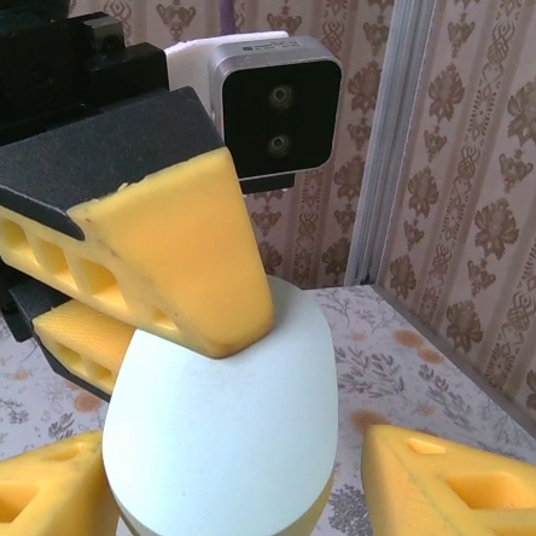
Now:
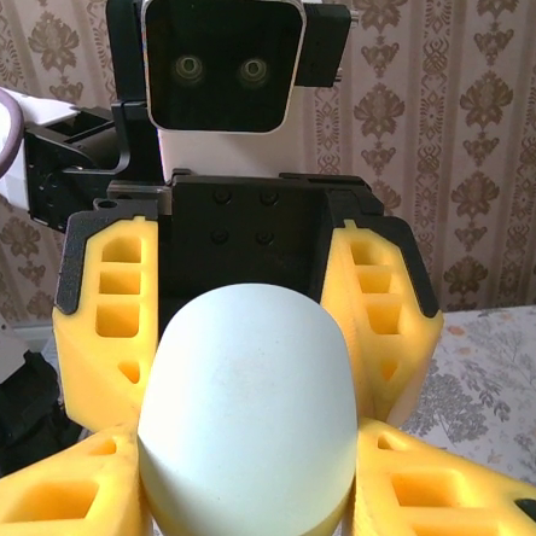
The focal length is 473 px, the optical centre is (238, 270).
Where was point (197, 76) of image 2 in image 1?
moved
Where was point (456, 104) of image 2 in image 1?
hidden
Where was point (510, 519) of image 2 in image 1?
on the gripper
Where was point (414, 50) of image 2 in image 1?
[211, 18]
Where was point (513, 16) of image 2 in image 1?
[301, 3]
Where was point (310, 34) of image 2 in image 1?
moved
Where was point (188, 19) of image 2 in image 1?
moved
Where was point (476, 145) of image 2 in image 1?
hidden
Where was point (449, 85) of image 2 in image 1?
hidden
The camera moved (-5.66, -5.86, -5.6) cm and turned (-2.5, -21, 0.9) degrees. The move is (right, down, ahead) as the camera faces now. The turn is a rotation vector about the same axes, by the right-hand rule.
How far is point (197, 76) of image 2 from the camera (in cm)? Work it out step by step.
In image 1: it moved, so can't triangulate
Estimated depth ≈ 13.0 cm
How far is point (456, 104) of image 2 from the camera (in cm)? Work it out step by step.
In image 1: hidden, so can't triangulate
Estimated depth ≈ 63.6 cm
